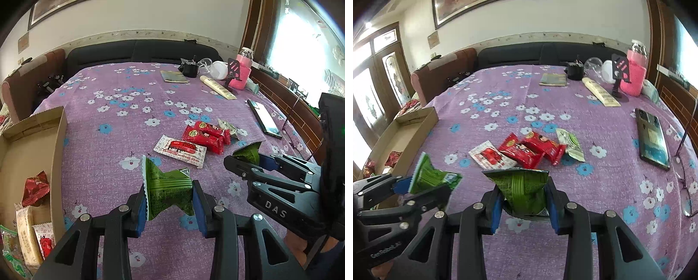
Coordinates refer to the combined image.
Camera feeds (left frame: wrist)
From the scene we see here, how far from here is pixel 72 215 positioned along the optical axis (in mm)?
108

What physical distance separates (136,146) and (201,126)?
113 millimetres

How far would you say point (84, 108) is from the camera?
23.9 cm

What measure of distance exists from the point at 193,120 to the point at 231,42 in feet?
6.092

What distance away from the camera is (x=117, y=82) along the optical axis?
34.2cm

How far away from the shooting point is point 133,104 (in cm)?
26.4

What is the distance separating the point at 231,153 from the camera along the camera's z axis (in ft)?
0.685

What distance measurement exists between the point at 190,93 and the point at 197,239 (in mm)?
329

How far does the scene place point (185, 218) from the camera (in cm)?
13.3

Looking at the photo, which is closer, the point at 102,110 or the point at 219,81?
the point at 102,110

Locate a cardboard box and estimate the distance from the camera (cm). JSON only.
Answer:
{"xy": [58, 151], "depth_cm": 13.6}

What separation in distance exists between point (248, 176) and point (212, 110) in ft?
0.703

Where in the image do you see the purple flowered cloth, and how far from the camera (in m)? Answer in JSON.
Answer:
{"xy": [120, 133], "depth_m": 0.205}

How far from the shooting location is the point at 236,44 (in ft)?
4.028

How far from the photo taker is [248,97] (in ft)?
1.342

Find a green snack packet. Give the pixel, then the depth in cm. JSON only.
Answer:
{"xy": [168, 191], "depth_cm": 10.1}

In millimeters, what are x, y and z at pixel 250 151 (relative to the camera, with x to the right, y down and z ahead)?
(92, 3, 133)

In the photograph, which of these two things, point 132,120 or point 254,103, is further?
point 254,103

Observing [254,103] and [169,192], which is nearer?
[169,192]

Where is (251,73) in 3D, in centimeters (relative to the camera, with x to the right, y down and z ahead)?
(85.3, -79.4, 103.6)
